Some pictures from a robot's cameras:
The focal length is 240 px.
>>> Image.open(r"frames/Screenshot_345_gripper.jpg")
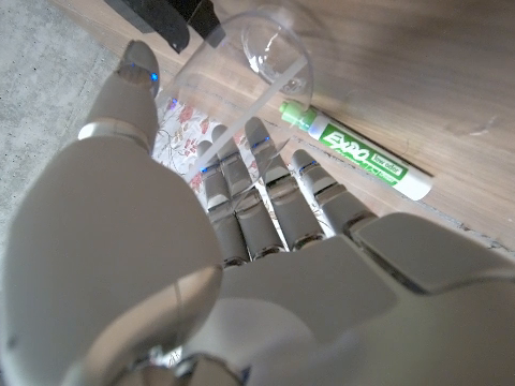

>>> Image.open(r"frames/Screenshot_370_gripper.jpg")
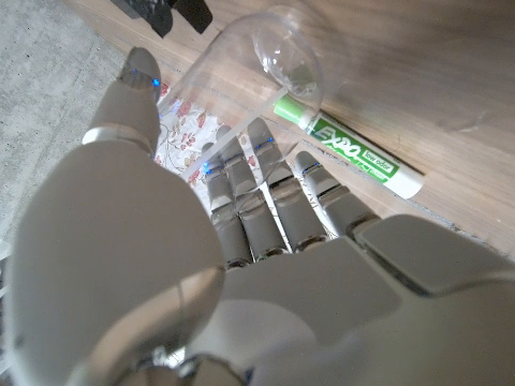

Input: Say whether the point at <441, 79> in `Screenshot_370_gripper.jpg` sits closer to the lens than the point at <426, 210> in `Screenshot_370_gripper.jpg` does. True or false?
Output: true
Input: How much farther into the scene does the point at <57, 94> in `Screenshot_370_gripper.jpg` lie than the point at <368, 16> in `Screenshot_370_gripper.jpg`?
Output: ~20.1 inches
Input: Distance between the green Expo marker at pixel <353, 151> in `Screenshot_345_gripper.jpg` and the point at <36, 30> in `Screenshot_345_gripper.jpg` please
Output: ~29.2 inches
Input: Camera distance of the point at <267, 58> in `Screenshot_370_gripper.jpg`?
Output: ~4.6 inches
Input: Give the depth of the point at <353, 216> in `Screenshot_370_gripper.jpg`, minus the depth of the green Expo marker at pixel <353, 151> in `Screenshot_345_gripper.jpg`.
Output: -3.5 inches
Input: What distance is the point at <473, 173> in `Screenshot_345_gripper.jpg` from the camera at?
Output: ~6.1 inches
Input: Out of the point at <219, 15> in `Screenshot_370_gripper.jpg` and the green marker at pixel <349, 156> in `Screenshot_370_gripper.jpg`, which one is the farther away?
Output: the green marker at pixel <349, 156> in `Screenshot_370_gripper.jpg`
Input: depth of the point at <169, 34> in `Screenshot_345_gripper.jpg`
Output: ~4.4 inches
